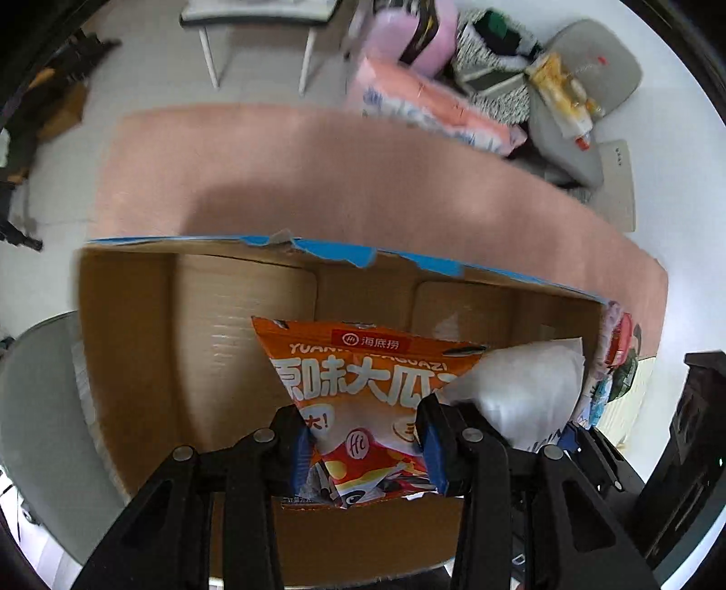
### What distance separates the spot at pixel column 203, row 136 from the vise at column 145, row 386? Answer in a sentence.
I can't spot any vise.

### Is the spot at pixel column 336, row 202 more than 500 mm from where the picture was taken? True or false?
false

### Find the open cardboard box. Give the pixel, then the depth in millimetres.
column 135, row 362, 121 mm

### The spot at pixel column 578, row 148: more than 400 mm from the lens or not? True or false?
true

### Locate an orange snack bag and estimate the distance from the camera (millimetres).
column 358, row 390, 91 mm

